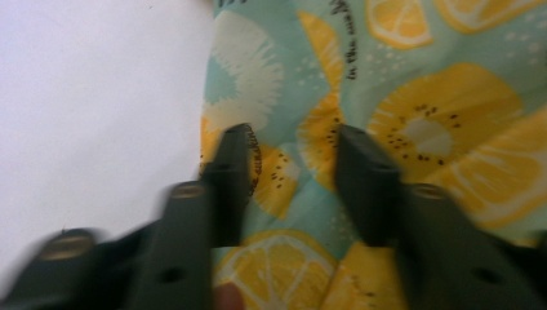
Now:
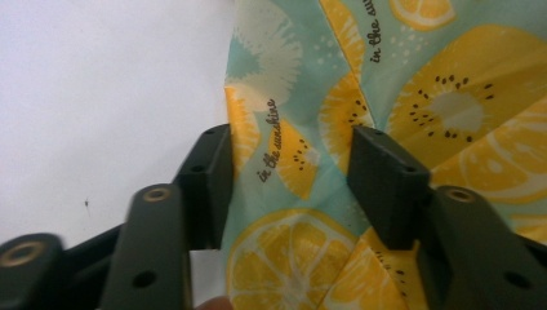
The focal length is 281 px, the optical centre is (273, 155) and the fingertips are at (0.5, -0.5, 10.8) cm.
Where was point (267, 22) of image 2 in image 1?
[247, 42]
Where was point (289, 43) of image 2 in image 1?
[270, 64]
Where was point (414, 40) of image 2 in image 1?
[392, 58]
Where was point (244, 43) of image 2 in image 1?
[222, 63]
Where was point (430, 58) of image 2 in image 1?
[406, 79]
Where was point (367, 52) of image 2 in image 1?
[344, 70]
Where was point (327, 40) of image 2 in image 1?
[308, 62]
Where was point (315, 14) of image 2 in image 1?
[297, 36]
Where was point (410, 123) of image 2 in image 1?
[386, 144]
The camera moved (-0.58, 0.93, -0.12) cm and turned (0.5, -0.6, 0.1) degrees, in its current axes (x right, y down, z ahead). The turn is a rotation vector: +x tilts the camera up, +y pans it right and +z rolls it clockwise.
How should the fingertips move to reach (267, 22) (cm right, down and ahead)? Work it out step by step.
Same point in image 1: (247, 42)
Lens distortion: small
With the camera's turn undone = (247, 42) rotated by (-0.5, 0.6, -0.1) degrees = (250, 45)
Disparity in y = 45 − 22 = 23 px
Pixels from centre = 45 − 155 = -110 px
Depth = (focal length × move down − pixels from centre × move ahead) / disparity = (281 × 0.93 − (-110) × (-0.12)) / 23 = (261.33 − 13.2) / 23 = 248.13 / 23 = 10.8 cm
Right of the camera = (x − centre x) × depth / focal length = (267 − 273) × 10.8 / 281 = -0.2 cm
Down from the camera = (y − centre y) × depth / focal length = (22 − 155) × 10.8 / 281 = -5.1 cm
Offset = (right, down, depth) − fingertips = (-0.2, -5.1, 10.8) − (0.5, -0.5, 10.8) = (-0.7, -4.6, 0.0) cm
Is that point where the fingertips would close? no
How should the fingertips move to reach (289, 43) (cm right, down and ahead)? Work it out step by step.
Same point in image 1: (270, 64)
Lens distortion: small
With the camera's turn undone = (270, 64) rotated by (-0.5, 0.6, -0.1) degrees = (273, 67)
Disparity in y = 67 − 43 = 24 px
Pixels from centre = 67 − 155 = -88 px
Depth = (focal length × move down − pixels from centre × move ahead) / disparity = (281 × 0.93 − (-88) × (-0.12)) / 24 = (261.33 − 10.56) / 24 = 250.77 / 24 = 10.4 cm
Right of the camera = (x − centre x) × depth / focal length = (289 − 273) × 10.4 / 281 = 0.6 cm
Down from the camera = (y − centre y) × depth / focal length = (43 − 155) × 10.4 / 281 = -4.1 cm
Offset = (right, down, depth) − fingertips = (0.6, -4.1, 10.4) − (0.5, -0.5, 10.8) = (0.1, -3.6, -0.4) cm
Is that point where the fingertips would close? no
